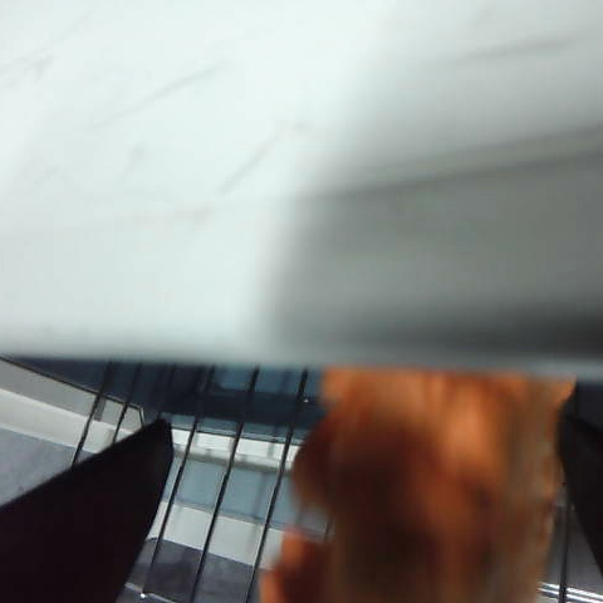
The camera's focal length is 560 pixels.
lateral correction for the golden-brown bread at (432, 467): right
